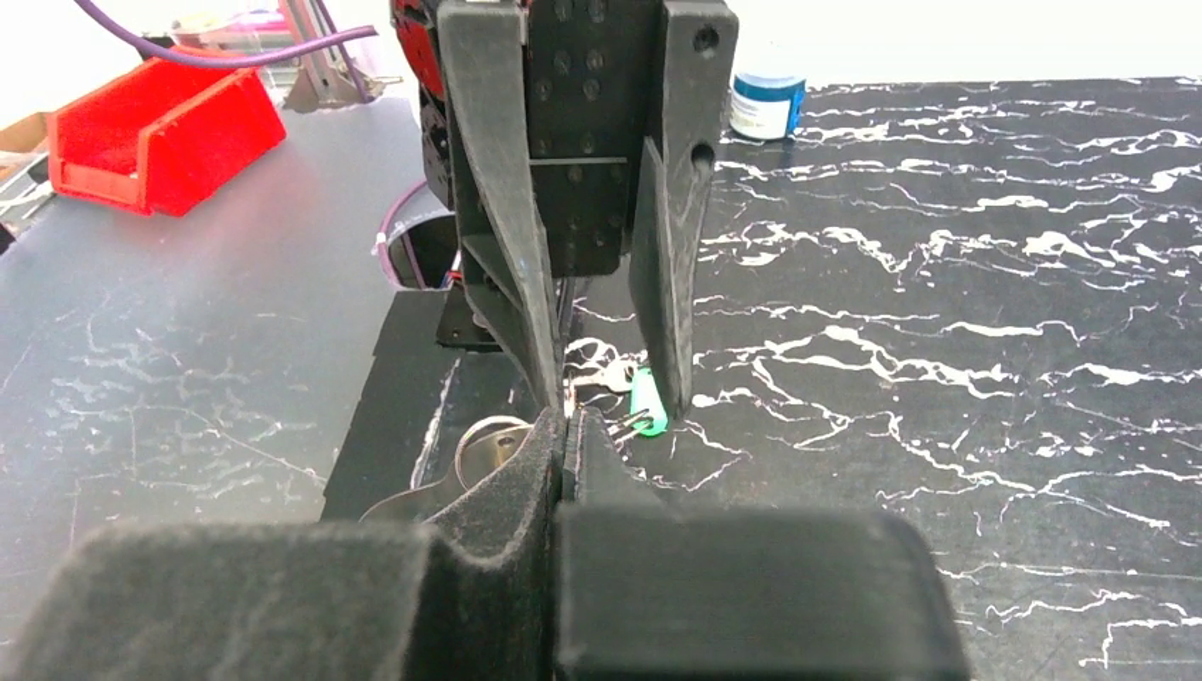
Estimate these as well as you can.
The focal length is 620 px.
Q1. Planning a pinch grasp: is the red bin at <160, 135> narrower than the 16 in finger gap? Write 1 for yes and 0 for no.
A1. 1

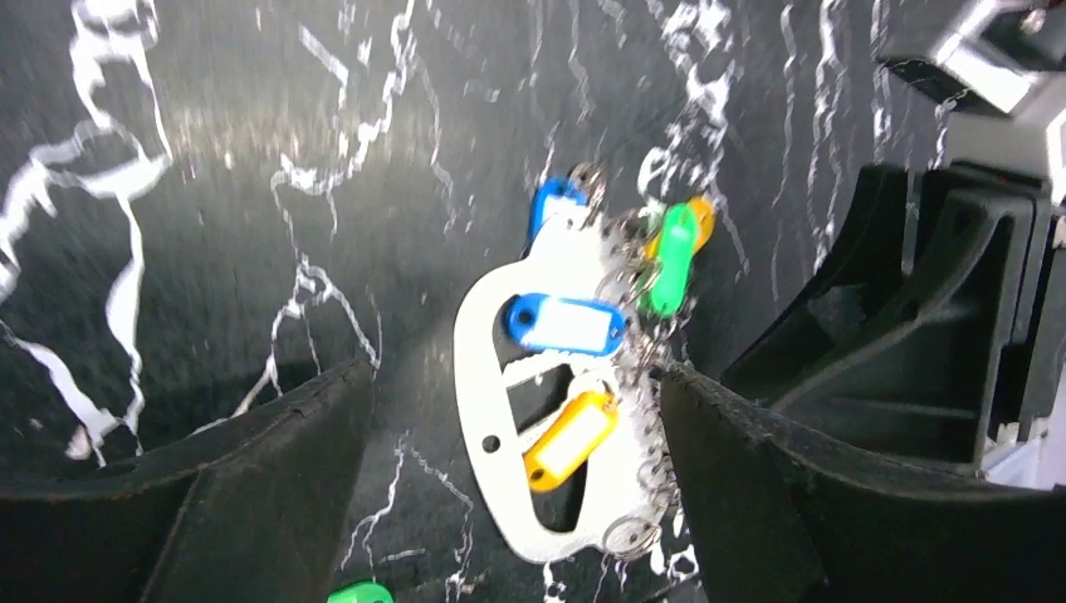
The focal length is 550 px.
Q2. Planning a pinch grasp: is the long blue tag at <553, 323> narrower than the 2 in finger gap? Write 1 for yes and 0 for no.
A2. 1

